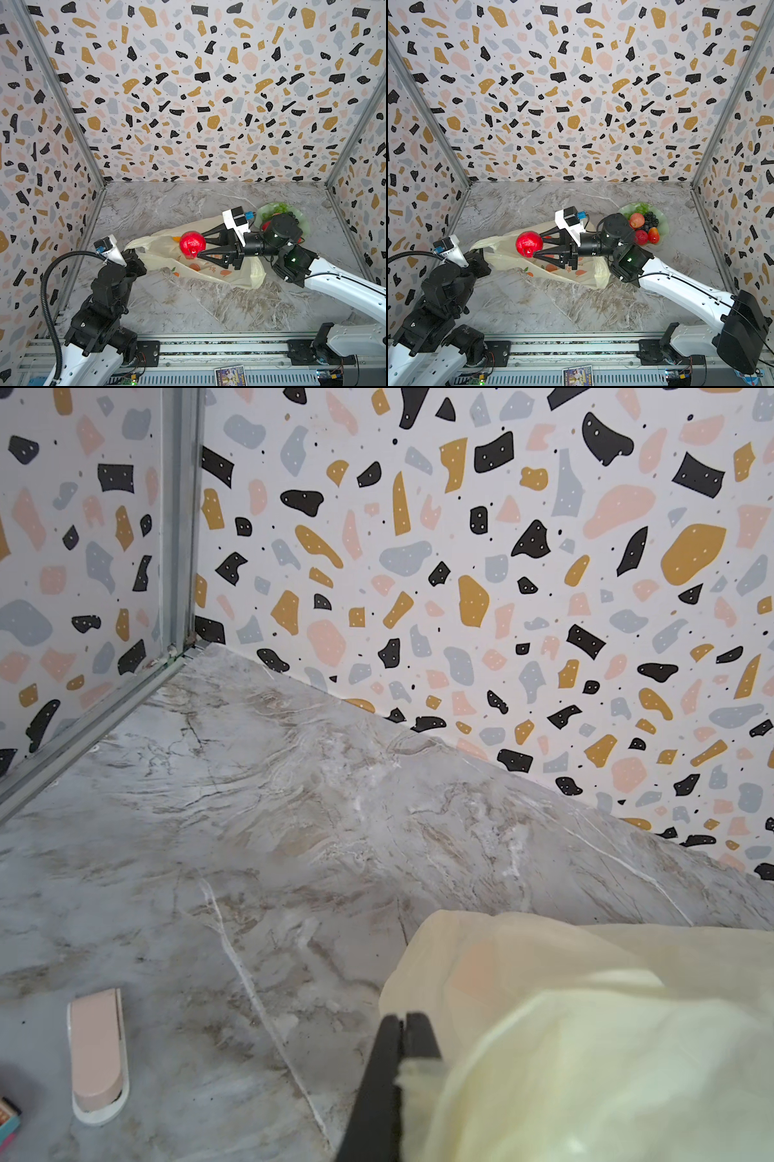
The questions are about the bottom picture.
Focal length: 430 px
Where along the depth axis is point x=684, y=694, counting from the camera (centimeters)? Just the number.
58

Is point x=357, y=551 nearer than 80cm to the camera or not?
yes

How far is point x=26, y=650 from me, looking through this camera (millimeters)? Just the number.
407

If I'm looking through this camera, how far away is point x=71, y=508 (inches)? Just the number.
16

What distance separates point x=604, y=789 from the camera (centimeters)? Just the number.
69

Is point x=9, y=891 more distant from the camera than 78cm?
no

